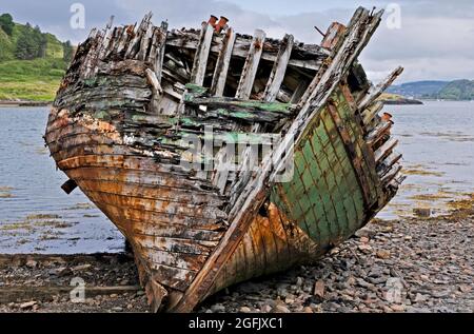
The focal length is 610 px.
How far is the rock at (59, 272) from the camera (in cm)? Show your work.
Edges: (48, 274), (69, 270)
True size: about 36.6 cm
Apparent size = sqrt((69 - 48)^2 + (274 - 270)^2) = 21 px
Distance from the camera = focal length * true size / apparent size = 610 * 36.6 / 21 = 1063.1 cm
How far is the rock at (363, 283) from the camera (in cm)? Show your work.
Edges: (356, 278), (371, 286)
True size: about 25.7 cm
Apparent size = sqrt((371 - 356)^2 + (286 - 278)^2) = 17 px
Distance from the camera = focal length * true size / apparent size = 610 * 25.7 / 17 = 922.2 cm
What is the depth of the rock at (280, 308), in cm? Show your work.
Edges: (272, 310), (290, 311)
True size: about 21.7 cm
Apparent size = sqrt((290 - 272)^2 + (311 - 310)^2) = 18 px
Distance from the camera = focal length * true size / apparent size = 610 * 21.7 / 18 = 735.4 cm
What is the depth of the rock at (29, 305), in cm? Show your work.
Edges: (19, 306), (37, 304)
True size: about 26.0 cm
Apparent size = sqrt((37 - 19)^2 + (306 - 304)^2) = 18 px
Distance from the camera = focal length * true size / apparent size = 610 * 26.0 / 18 = 881.1 cm
